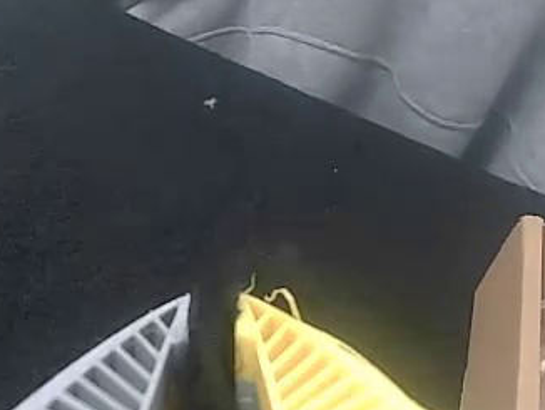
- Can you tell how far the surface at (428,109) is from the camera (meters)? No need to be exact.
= 0.56
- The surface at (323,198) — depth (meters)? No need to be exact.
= 0.37
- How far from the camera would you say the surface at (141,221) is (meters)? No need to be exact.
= 0.32
